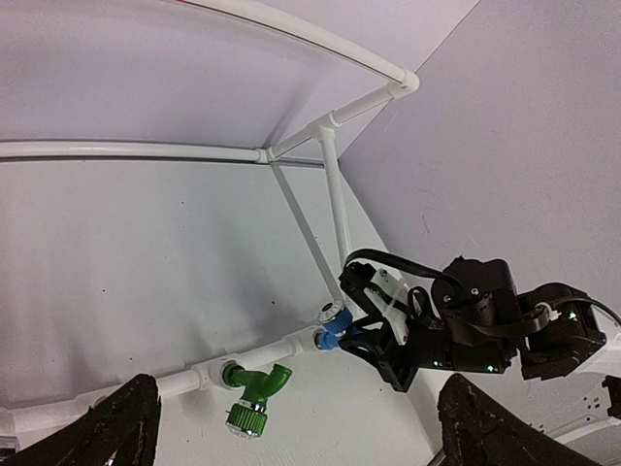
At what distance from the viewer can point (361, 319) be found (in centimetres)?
39.2

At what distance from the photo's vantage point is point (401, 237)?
0.794m

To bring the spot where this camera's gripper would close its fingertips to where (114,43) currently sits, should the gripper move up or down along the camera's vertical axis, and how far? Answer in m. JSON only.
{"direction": "up", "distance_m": 0.316}

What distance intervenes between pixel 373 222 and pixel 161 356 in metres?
0.628

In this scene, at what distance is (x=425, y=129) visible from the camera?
0.726 metres

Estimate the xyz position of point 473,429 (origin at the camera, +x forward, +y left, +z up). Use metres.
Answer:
(0.071, -0.047, -0.056)

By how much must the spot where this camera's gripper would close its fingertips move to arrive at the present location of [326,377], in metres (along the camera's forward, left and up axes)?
(0.394, -0.038, -0.186)

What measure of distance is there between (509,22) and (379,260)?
647 mm

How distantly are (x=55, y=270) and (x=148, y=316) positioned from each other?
0.469 ft

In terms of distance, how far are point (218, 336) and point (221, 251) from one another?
5.67 inches

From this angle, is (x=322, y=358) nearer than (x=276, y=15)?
No

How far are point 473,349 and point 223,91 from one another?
549 mm

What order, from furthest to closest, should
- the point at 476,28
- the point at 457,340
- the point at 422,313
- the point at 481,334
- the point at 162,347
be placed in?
the point at 476,28, the point at 162,347, the point at 422,313, the point at 457,340, the point at 481,334

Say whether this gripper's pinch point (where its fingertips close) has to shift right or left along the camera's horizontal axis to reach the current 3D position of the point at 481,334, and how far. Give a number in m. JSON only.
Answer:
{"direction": "right", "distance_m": 0.157}

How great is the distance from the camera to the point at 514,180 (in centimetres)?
58.0

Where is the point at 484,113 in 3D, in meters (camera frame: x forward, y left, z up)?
(0.614, -0.396, 0.247)

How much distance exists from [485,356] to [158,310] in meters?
0.394

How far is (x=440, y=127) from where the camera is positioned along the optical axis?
697 millimetres

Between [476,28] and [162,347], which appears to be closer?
[162,347]

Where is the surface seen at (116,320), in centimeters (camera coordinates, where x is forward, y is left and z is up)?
(36.6, 23.6, -11.9)

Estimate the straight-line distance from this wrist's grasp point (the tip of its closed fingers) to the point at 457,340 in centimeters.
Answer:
23.5

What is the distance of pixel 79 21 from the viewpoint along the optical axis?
315mm

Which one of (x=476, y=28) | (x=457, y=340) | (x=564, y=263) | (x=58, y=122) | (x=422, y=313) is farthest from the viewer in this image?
(x=476, y=28)

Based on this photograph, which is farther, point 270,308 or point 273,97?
point 273,97

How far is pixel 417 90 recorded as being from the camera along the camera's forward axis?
0.728 m

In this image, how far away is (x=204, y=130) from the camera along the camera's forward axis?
2.011 feet

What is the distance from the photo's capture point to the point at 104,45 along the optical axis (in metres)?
0.366
